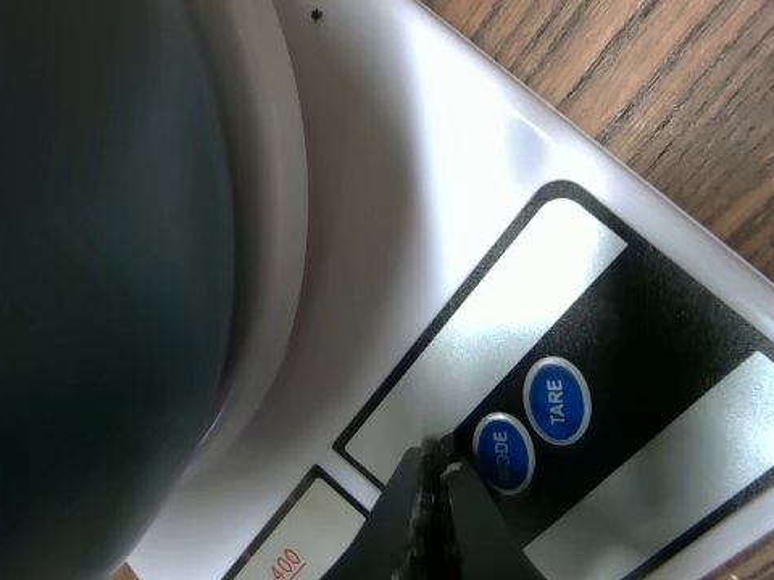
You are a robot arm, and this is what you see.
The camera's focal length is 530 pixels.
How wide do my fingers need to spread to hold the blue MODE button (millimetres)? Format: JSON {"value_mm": 11}
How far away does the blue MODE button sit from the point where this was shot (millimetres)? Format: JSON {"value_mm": 92}
